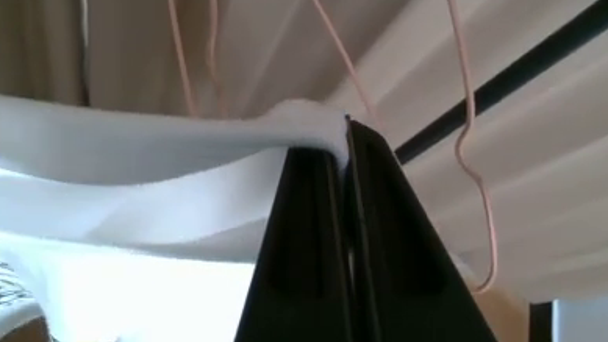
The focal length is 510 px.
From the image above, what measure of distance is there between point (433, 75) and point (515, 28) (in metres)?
0.154

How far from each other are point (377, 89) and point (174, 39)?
1.099ft

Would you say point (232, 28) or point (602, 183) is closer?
point (232, 28)

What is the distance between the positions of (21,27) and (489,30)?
77.5 cm

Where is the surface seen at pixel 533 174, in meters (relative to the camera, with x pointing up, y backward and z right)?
(-0.005, -0.870, 0.394)

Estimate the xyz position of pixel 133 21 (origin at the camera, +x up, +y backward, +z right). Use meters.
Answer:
(0.225, -0.747, -0.255)

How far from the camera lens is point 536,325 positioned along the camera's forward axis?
151.3 cm

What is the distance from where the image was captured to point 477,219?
1.109 metres

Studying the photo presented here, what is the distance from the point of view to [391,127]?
0.895 metres

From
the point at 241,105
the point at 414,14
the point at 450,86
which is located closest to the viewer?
the point at 414,14

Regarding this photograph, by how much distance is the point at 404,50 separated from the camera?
69.4 centimetres

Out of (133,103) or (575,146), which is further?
(133,103)

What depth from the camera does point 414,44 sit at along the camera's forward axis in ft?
2.260

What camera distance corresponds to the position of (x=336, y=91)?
0.765 metres

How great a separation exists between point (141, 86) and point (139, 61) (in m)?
0.084

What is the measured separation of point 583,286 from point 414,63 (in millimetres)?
942

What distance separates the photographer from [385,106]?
87.4cm

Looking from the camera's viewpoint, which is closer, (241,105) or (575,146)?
(575,146)

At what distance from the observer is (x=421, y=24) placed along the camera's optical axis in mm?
627

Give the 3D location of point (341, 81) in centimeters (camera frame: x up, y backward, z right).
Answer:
(13.3, -74.8, 5.6)

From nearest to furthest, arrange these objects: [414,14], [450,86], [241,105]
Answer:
[414,14] → [450,86] → [241,105]

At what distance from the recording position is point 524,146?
0.830 metres

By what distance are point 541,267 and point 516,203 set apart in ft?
1.389
